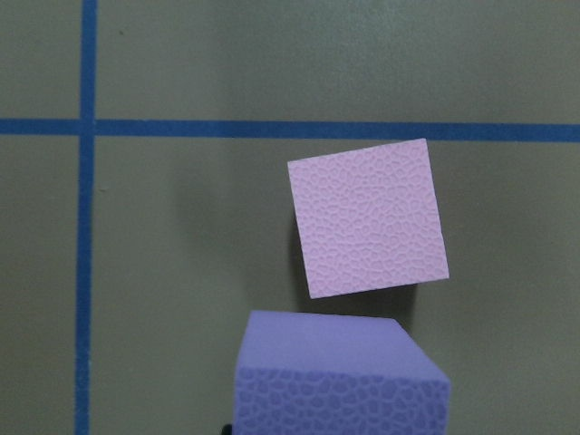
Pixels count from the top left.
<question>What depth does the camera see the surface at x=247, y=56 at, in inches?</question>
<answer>9.7 in from the camera.</answer>
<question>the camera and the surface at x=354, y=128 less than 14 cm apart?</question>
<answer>No.</answer>
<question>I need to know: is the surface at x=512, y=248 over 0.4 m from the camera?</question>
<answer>No.</answer>
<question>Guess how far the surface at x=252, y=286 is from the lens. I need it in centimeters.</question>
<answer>It's roughly 24.8 cm from the lens.</answer>
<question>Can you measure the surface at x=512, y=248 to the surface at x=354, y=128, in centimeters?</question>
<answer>Somewhere around 11.2 cm.</answer>
